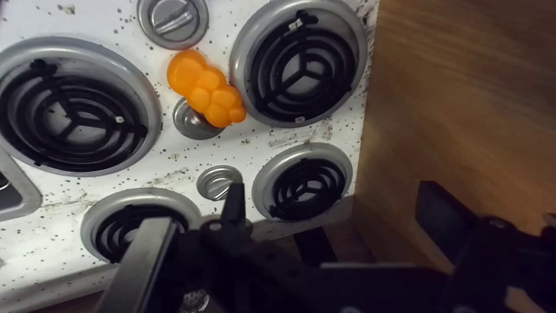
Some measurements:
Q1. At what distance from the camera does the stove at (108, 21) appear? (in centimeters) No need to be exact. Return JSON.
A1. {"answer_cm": 24}

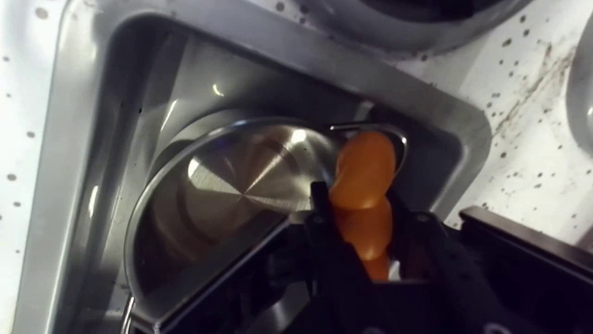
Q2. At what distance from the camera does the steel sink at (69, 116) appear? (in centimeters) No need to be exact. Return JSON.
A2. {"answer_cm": 11}

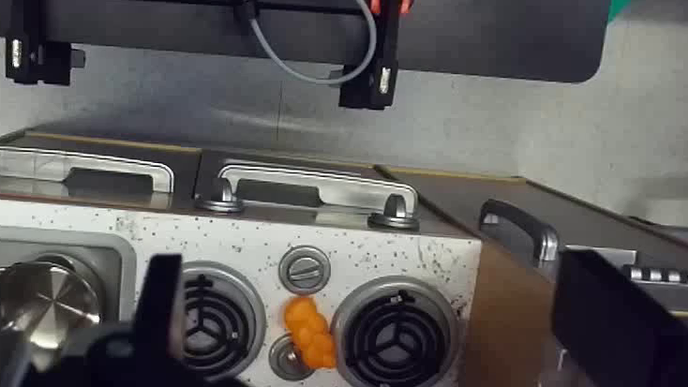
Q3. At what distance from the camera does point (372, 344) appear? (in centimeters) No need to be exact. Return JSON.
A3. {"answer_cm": 72}

